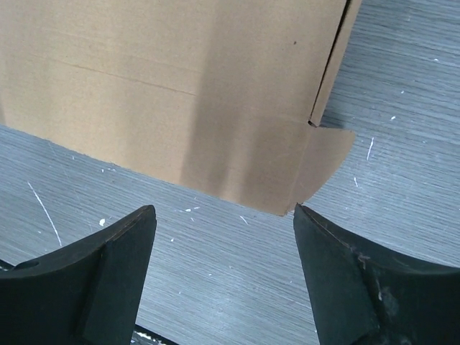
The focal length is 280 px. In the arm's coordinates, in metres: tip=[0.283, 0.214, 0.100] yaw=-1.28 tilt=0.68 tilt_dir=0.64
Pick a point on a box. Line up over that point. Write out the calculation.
Box: pixel (202, 95)
Where the gripper would land: (234, 194)
Gap right in the image ≈ -0.018 m
Gap up in the image ≈ 0.060 m
Image right, in the arm's axes = (cos(yaw), sin(yaw)) = (cos(-1.28), sin(-1.28)) = (0.287, -0.958)
Image up, in the arm's axes = (-sin(yaw), cos(yaw)) = (0.958, 0.287)
Move = gap right × image right + gap up × image up = -0.018 × (0.287, -0.958) + 0.060 × (0.958, 0.287) = (0.052, 0.034) m
New position = tip + move = (0.283, 0.214) + (0.052, 0.034) = (0.335, 0.248) m
Distance to move = √(0.052² + 0.034²) = 0.062 m
Lined up to begin with (within 0.02 m)? 0.062 ≥ 0.02, so no
